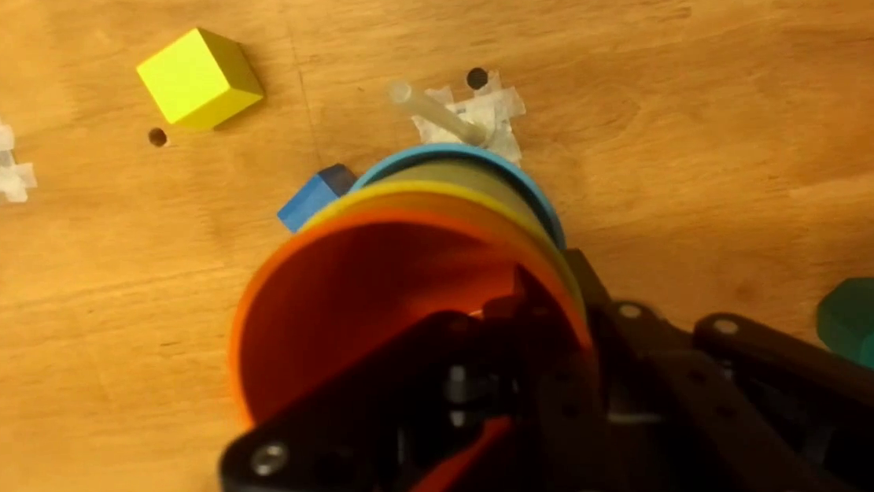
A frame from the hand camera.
> In the real world, how wide is the yellow block?
4.4 cm
